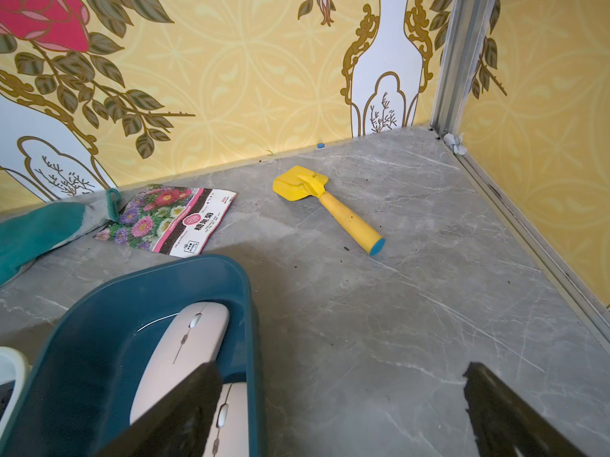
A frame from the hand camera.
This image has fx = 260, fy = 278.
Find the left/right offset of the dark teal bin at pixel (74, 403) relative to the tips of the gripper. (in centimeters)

21.1 centimeters left

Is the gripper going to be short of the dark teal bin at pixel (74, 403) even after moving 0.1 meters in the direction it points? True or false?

false

